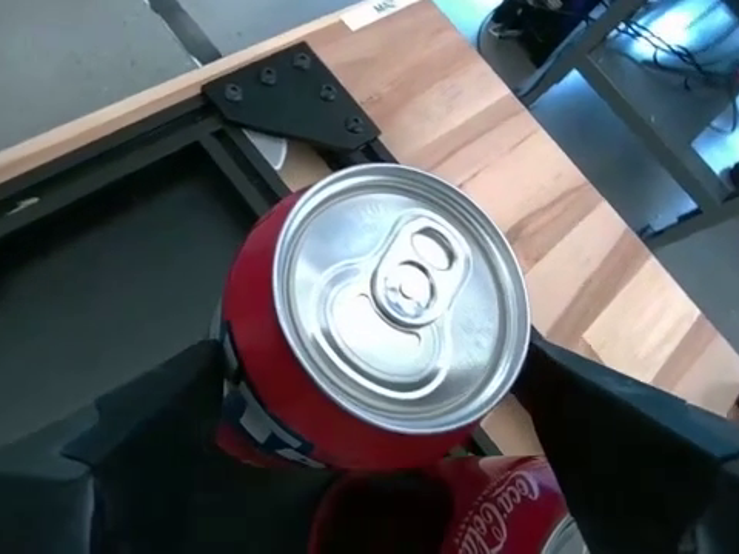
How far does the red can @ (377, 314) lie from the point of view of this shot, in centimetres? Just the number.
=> 9.1
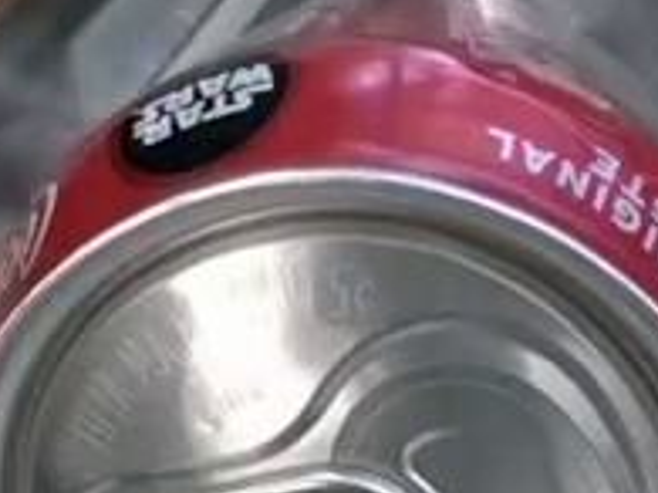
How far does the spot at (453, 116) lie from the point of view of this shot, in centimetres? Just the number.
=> 7.9
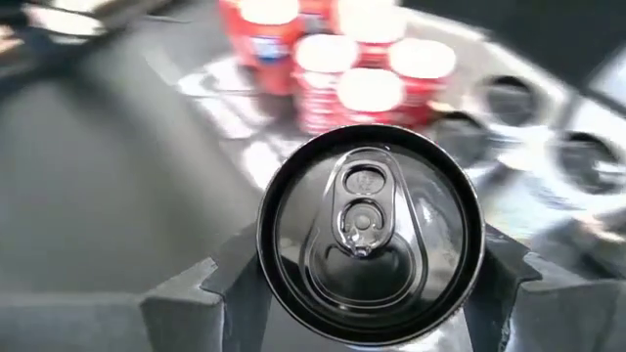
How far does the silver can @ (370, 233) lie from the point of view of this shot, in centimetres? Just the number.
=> 7.9
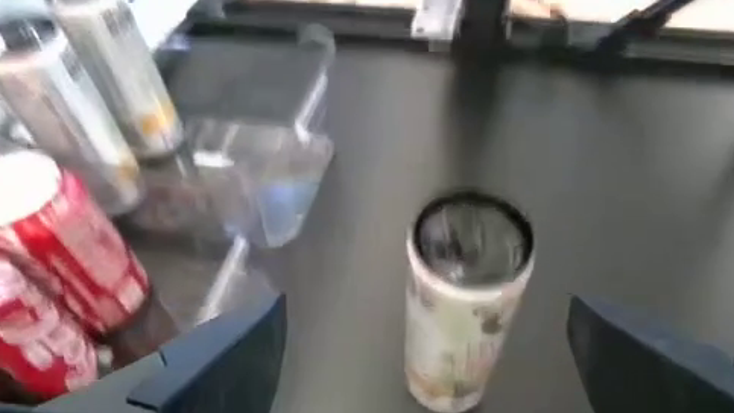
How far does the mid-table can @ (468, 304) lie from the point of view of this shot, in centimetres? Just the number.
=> 20.7
